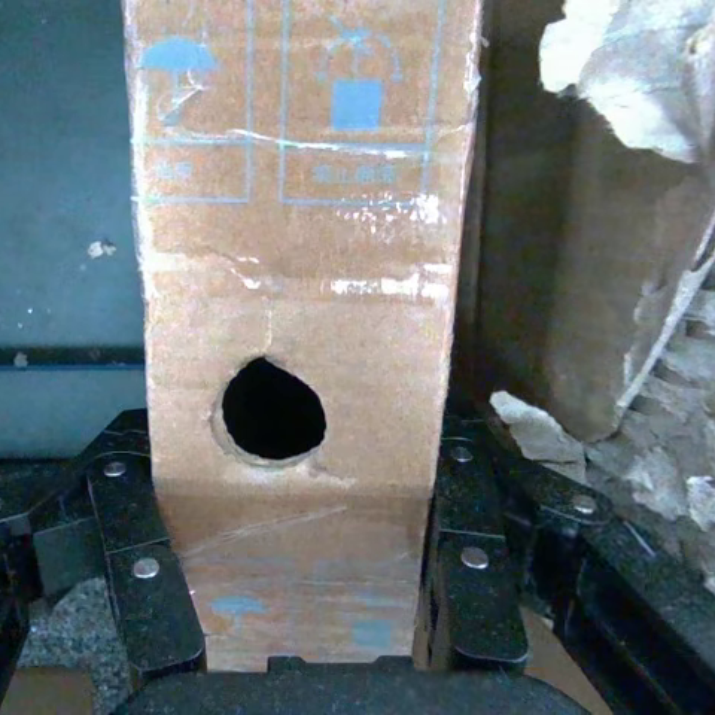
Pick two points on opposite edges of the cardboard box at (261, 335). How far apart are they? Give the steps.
Real size ~ 4.9 cm
Opposite edges: (145, 335), (452, 335)
Apparent size = 452 - 145 = 307 px
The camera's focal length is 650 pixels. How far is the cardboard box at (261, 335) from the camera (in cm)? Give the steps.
Distance from the camera = focal length * real size / apparent size = 650 * 4.9 / 307 = 10.4 cm
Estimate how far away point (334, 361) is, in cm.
10.4
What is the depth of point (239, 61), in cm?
9.1
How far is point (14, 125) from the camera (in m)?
0.293
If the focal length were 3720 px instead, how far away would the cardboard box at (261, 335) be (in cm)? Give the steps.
Distance from the camera = focal length * real size / apparent size = 3720 * 4.9 / 307 = 59.4 cm
